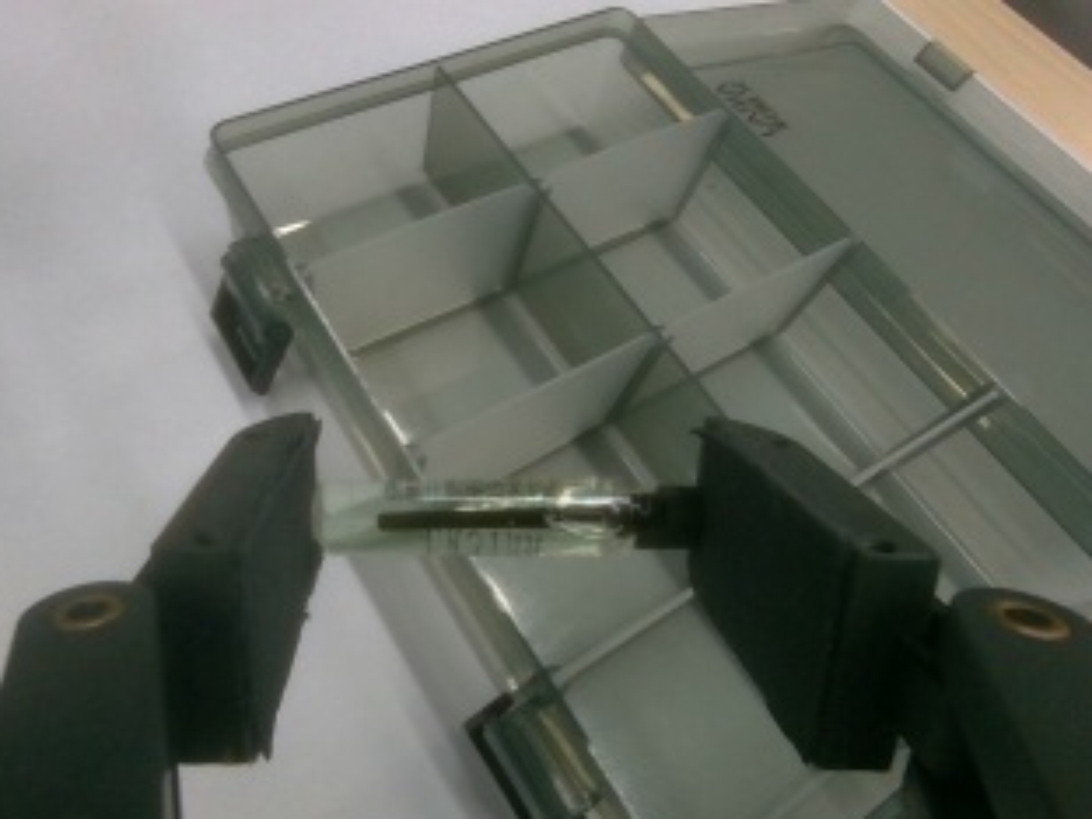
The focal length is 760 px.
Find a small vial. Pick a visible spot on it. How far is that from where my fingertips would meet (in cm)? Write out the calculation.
Where the fingertips would meet: at (496, 464), depth ≈ 11.2 cm
Small vial: at (383, 516), depth ≈ 8.8 cm
Ahead = object depth − fingertip depth = 8.8 − 11.2 = -2.4 cm
Right of the fingertips ≈ -1.5 cm
Down from the fingertips ≈ 0.5 cm
Straight-line distance = √(ahead² + right² + down²) = √((-2.4)² + (-1.5)² + 0.5²) = 2.9 cm
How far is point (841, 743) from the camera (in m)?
0.07
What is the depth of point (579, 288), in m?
0.18
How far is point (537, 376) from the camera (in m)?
0.21
